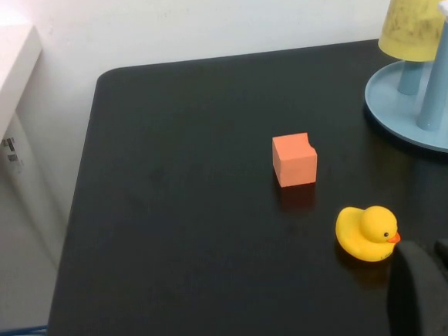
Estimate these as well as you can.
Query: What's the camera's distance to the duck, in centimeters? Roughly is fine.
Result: approx. 39 centimeters
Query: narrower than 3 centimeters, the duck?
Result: nope
